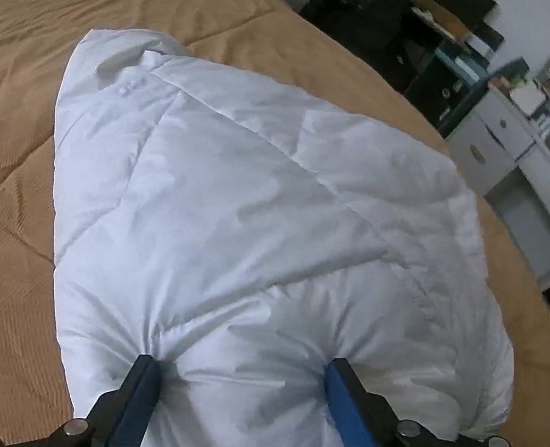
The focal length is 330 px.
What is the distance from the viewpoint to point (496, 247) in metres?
0.472

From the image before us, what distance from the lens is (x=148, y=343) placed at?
107 mm

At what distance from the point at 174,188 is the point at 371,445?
11.7cm

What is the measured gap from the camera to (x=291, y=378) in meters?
0.102

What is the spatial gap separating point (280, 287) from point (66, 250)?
104 mm

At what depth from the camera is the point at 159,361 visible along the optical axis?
0.342 feet

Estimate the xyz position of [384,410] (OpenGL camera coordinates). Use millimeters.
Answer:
(33, -51, -79)

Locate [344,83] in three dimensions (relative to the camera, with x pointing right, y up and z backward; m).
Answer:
(0.136, 0.268, -0.572)

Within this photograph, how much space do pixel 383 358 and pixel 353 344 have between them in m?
0.015

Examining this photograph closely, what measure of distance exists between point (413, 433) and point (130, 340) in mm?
101

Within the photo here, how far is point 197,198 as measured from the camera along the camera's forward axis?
129 millimetres

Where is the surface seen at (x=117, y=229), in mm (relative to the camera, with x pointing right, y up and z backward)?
(-66, -1, -127)

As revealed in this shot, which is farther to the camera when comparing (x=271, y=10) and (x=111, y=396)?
(x=271, y=10)

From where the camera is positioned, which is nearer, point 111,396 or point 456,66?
point 111,396

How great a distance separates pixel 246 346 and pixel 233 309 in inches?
0.54

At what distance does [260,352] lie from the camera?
0.103 m

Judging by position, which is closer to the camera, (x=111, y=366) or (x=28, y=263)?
(x=111, y=366)

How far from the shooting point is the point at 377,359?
115mm

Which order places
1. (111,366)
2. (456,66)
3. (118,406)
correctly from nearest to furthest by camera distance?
(118,406) < (111,366) < (456,66)

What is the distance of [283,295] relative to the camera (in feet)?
0.372

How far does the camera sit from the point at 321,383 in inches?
4.17

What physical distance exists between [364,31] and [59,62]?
129.7 cm

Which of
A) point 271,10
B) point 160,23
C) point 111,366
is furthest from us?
point 271,10
